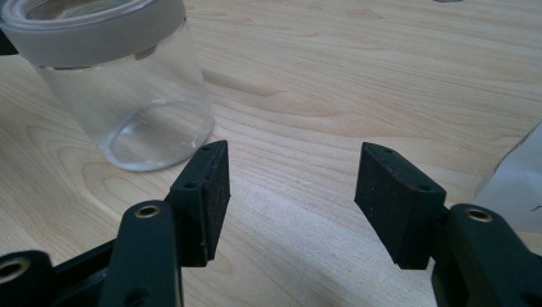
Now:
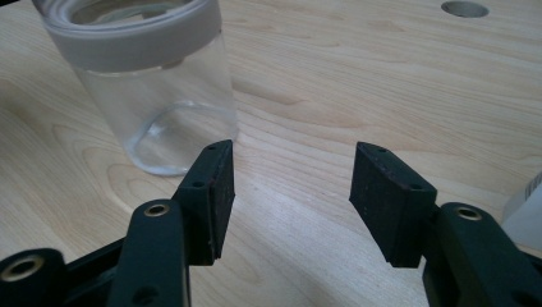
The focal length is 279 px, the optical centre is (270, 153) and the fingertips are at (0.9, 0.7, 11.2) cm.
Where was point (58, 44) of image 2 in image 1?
[12, 41]
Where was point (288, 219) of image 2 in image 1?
[262, 209]
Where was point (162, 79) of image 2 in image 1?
[130, 73]
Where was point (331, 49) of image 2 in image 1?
[310, 39]
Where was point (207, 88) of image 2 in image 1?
[178, 81]
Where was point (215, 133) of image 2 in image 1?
[191, 127]
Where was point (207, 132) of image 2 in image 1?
[183, 126]
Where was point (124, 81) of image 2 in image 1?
[89, 76]
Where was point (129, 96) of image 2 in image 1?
[97, 92]
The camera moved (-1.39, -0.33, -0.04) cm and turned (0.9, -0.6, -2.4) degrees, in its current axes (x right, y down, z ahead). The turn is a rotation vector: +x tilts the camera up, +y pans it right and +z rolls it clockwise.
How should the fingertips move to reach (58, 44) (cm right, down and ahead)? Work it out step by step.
Same point in image 1: (12, 41)
Lens distortion: small
Without the rotation = (12, 41) rotated by (-0.9, 0.6, 2.4) degrees = (24, 37)
Shift in x = 24 − 58 = -34 px
Pixels from centre = 24 − 270 = -246 px
Depth = (focal length × move right − pixels from centre × move ahead) ÷ shift = (279 × (-1.39) − (-246) × (-0.04)) ÷ (-34) = (-387.81 − 9.84) ÷ (-34) = -397.65 ÷ (-34) = 11.7 cm
Right of the camera = (x − centre x) × depth ÷ focal length = (58 − 270) × 11.7 ÷ 279 = -8.9 cm
Down from the camera = (y − centre y) × depth ÷ focal length = (44 − 153) × 11.7 ÷ 279 = -4.6 cm
From the fingertips = (right, down, depth) − fingertips = (-8.9, -4.6, 11.7) − (0.9, 0.7, 11.2) = (-9.8, -5.3, 0.5) cm
Is that point where the fingertips would close? no
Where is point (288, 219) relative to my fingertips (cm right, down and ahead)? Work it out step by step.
Same point in image 1: (262, 209)
Lens distortion: small
Without the rotation = (262, 209) rotated by (-0.9, 0.6, 2.4) degrees = (262, 213)
Shift in x = 262 − 288 = -26 px
Pixels from centre = 262 − 270 = -8 px
Depth = (focal length × move right − pixels from centre × move ahead) ÷ shift = (279 × (-1.39) − (-8) × (-0.04)) ÷ (-26) = (-387.81 − 0.32) ÷ (-26) = -388.13 ÷ (-26) = 14.9 cm
Right of the camera = (x − centre x) × depth ÷ focal length = (288 − 270) × 14.9 ÷ 279 = 1.0 cm
Down from the camera = (y − centre y) × depth ÷ focal length = (219 − 153) × 14.9 ÷ 279 = 3.5 cm
From the fingertips = (right, down, depth) − fingertips = (1.0, 3.5, 14.9) − (0.9, 0.7, 11.2) = (0.1, 2.8, 3.7) cm
Is that point where the fingertips would close? no
